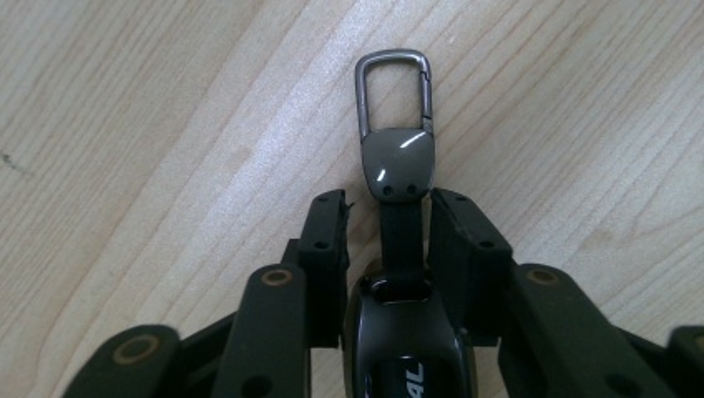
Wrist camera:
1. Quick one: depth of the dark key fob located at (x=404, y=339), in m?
0.089
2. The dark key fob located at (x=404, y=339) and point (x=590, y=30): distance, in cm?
9.8
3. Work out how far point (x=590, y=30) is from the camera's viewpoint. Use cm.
10.0
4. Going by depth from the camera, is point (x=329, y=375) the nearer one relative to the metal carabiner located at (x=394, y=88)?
no
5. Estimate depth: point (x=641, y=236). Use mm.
112
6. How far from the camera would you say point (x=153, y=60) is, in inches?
4.3
